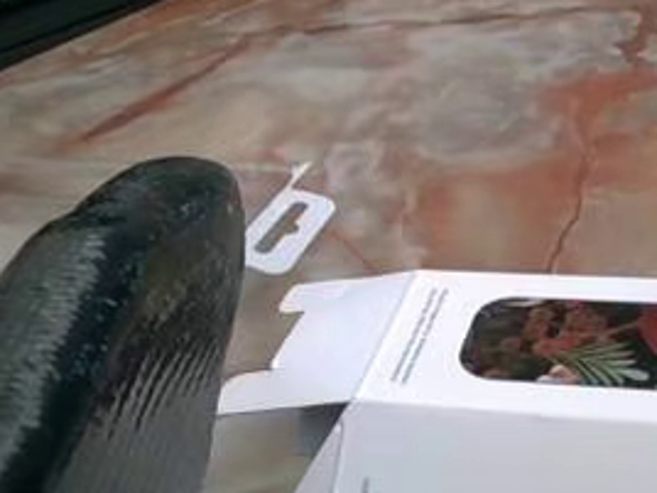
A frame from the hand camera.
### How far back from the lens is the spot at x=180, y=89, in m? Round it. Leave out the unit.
0.54

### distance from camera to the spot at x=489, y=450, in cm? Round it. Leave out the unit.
21

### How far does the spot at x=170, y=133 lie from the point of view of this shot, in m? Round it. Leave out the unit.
0.48

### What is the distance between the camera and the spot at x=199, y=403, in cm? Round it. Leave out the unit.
9

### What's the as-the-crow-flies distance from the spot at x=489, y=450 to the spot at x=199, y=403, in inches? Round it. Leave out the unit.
5

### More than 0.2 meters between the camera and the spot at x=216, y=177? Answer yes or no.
no

